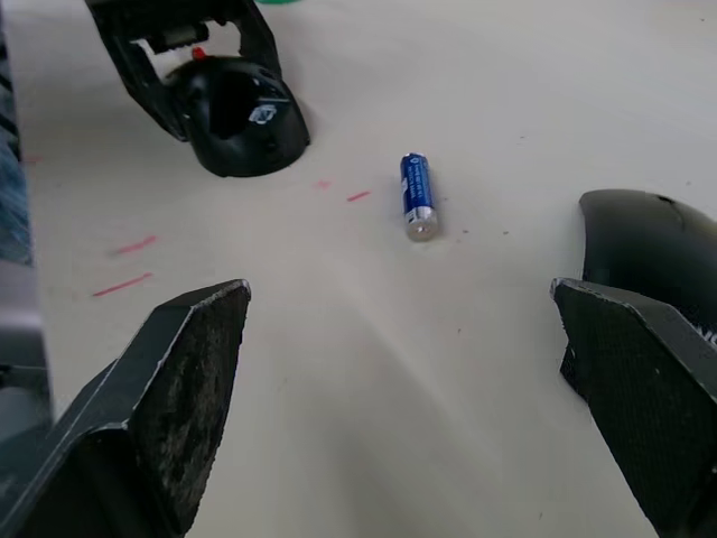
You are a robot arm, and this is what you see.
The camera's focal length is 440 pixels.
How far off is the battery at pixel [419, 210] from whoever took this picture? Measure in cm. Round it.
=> 18
